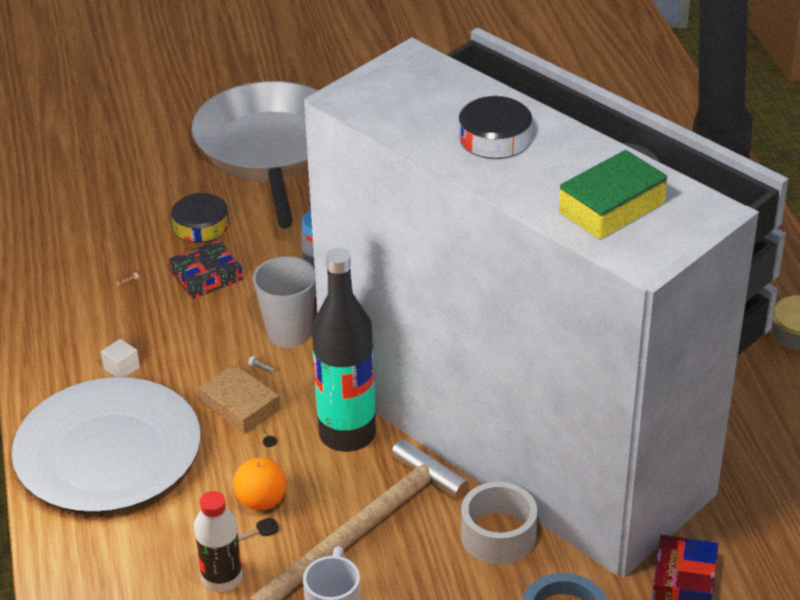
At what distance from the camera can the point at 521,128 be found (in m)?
1.992

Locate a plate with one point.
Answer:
(106, 443)

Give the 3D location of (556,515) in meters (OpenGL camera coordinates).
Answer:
(0.192, -0.265, -2.148)

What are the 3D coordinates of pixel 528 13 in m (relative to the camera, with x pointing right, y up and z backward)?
(0.228, 0.508, -3.101)

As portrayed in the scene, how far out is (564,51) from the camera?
3005mm

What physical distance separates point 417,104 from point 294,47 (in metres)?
0.981

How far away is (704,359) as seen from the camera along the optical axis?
1996 millimetres

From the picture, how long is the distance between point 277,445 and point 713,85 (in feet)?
2.693

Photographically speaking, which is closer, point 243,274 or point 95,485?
point 95,485

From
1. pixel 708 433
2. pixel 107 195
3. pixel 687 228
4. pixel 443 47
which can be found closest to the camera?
pixel 687 228

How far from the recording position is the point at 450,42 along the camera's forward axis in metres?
3.033

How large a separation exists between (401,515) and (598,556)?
0.253 metres

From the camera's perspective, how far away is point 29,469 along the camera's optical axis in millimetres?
2246

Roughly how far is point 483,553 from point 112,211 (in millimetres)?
895

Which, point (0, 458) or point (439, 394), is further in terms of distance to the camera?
point (0, 458)

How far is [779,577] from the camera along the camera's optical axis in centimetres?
211.2

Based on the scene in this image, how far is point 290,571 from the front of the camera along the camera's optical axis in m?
2.099

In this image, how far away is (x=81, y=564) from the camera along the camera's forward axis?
2.146 meters
